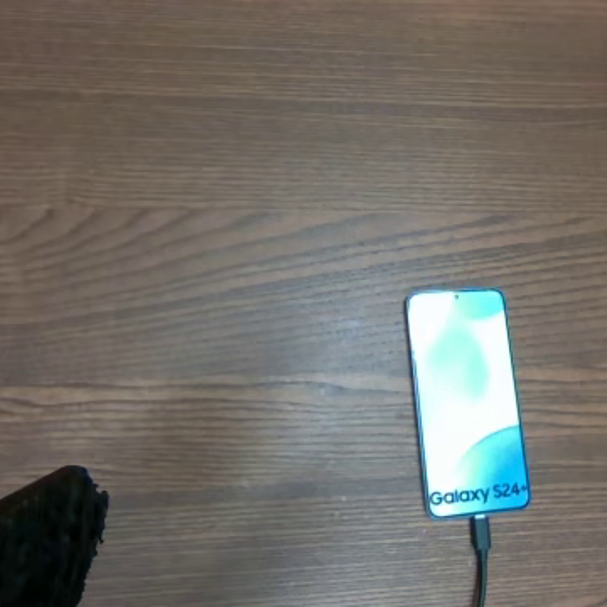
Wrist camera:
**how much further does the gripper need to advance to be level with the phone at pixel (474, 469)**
The phone at pixel (474, 469) is 8.7 inches ahead.

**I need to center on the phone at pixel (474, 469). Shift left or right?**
For the phone at pixel (474, 469), it's right.

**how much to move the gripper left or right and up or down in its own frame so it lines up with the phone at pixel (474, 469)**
Move the gripper 3.0 inches to the right and 7.8 inches down.

